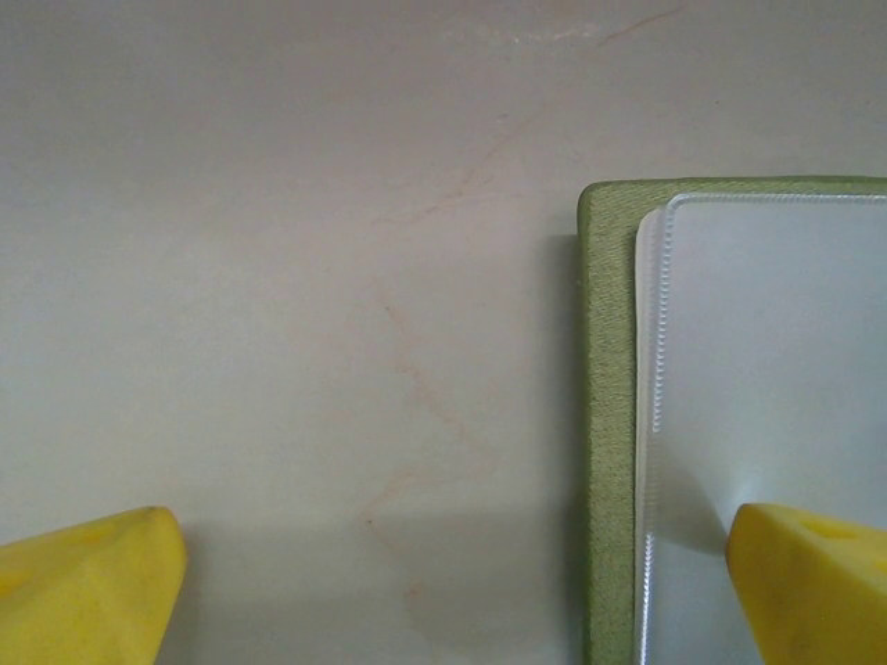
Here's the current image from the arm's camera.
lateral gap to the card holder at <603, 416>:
27 millimetres to the right
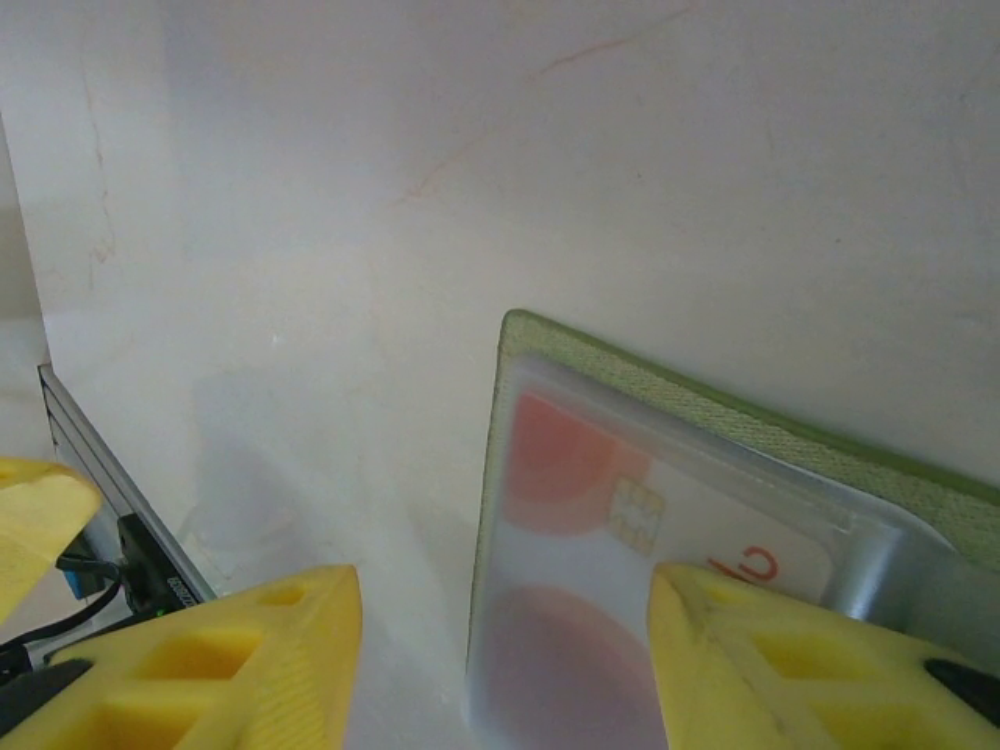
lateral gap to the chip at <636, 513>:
20 millimetres to the right
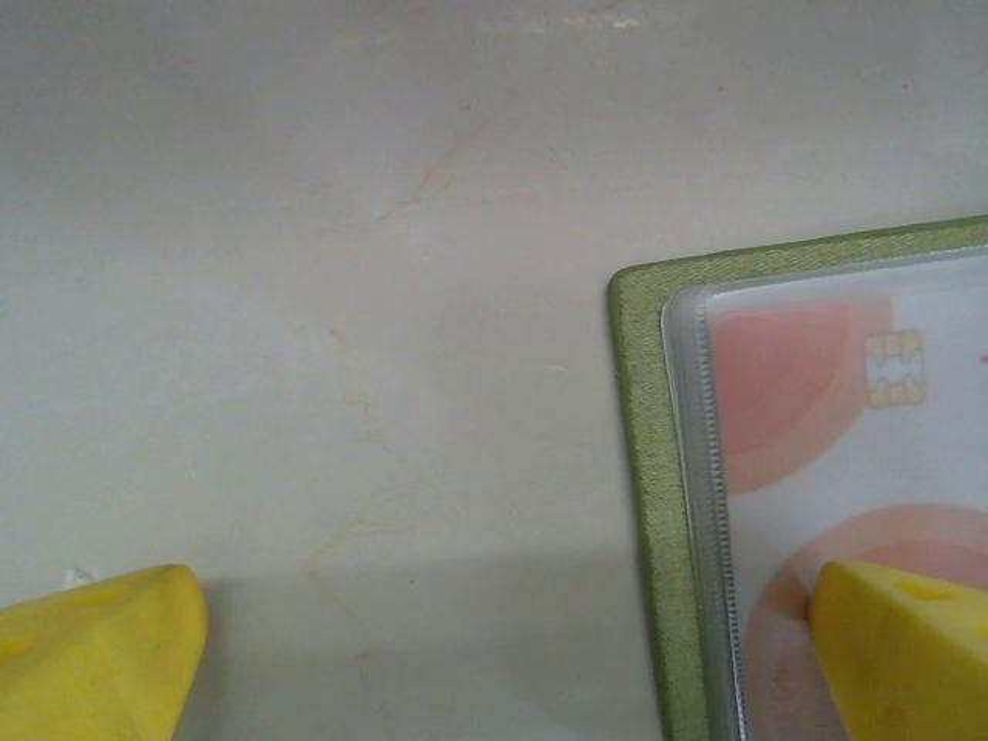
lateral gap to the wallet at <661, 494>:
26 millimetres to the right
